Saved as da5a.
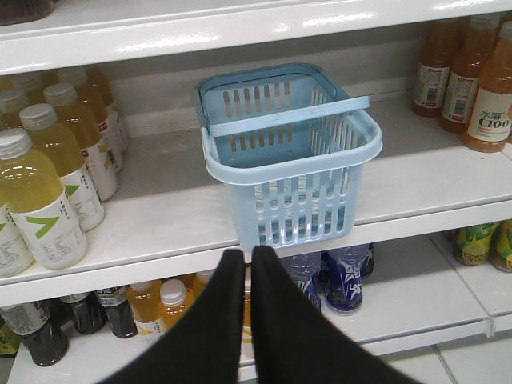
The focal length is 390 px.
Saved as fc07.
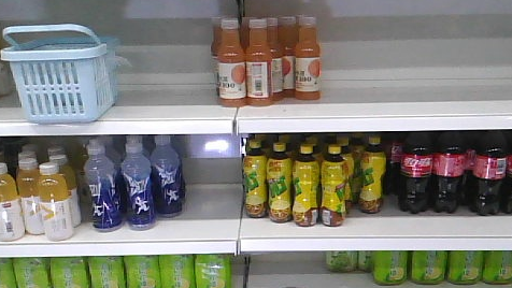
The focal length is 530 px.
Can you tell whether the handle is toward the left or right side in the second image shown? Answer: Left.
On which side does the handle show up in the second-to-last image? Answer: Right.
